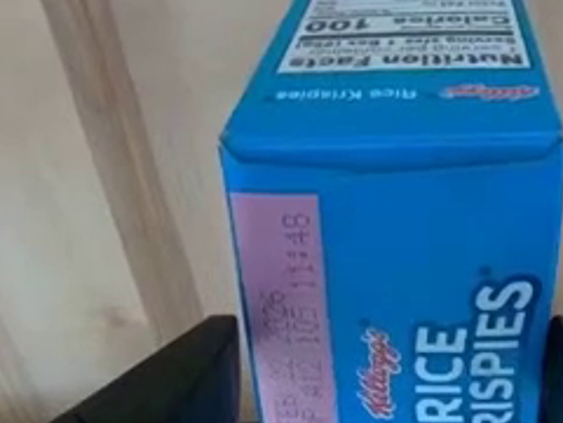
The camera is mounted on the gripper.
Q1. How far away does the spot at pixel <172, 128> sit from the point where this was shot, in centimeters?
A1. 19.6 cm

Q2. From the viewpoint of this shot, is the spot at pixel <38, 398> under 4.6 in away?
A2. no

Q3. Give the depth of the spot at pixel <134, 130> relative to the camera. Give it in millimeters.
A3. 197 mm

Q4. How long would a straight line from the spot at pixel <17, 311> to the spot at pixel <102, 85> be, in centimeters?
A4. 7.9 cm

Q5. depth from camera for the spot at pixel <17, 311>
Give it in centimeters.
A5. 23.0 cm

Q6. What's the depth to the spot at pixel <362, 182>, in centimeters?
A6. 8.1 cm

